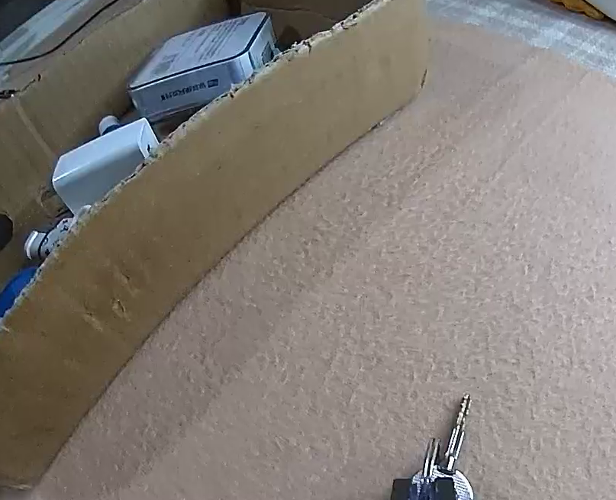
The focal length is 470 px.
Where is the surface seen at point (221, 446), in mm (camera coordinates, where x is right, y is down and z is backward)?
(-30, 62, -143)

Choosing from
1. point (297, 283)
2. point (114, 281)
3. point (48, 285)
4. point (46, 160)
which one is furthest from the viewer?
point (46, 160)

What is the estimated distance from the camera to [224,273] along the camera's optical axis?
18.4 centimetres

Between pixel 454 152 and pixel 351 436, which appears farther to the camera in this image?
pixel 454 152

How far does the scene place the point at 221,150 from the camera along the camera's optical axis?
0.149m

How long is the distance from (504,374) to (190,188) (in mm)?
116

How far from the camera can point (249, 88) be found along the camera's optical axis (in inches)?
5.61

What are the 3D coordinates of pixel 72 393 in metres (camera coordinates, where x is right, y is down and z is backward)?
(-0.087, 0.044, -0.149)

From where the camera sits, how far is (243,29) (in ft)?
0.780

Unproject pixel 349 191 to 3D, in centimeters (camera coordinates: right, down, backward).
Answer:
(1.7, -2.4, -19.4)

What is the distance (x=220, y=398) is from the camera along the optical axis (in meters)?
0.153

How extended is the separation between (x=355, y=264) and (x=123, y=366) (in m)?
0.097

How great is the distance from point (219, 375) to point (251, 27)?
0.181 metres

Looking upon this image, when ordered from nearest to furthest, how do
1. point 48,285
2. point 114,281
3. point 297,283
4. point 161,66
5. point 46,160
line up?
point 48,285 → point 114,281 → point 297,283 → point 161,66 → point 46,160

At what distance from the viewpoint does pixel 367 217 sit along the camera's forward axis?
0.184 m

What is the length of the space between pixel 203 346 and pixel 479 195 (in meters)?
0.120

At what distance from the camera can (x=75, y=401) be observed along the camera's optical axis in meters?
0.152

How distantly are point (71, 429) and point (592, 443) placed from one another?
0.186 meters

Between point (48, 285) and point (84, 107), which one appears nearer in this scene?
point (48, 285)

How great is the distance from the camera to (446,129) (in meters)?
0.206

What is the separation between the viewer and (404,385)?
14.0 cm

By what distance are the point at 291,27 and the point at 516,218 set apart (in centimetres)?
18.1
